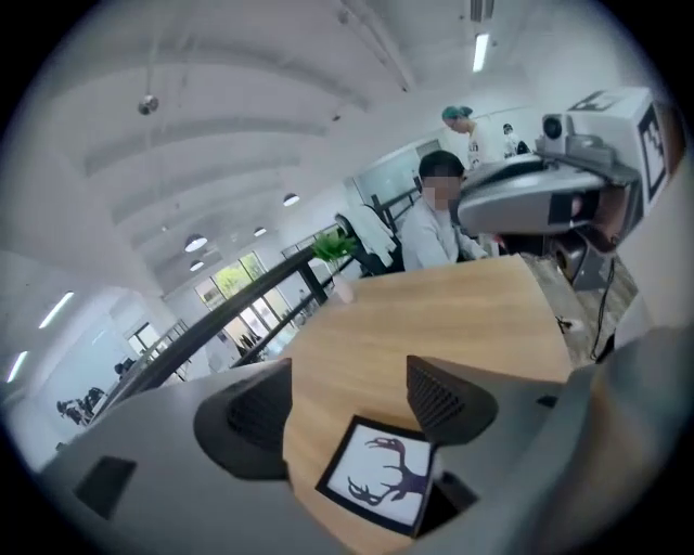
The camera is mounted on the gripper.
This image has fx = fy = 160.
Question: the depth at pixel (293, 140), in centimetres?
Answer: 314.6 centimetres.

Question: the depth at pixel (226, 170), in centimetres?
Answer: 285.7 centimetres.

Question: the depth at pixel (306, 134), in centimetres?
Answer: 316.6 centimetres.

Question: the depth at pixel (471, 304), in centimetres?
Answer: 36.1 centimetres.

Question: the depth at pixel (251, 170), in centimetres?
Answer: 339.8 centimetres.

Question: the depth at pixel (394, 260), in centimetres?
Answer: 100.5 centimetres.

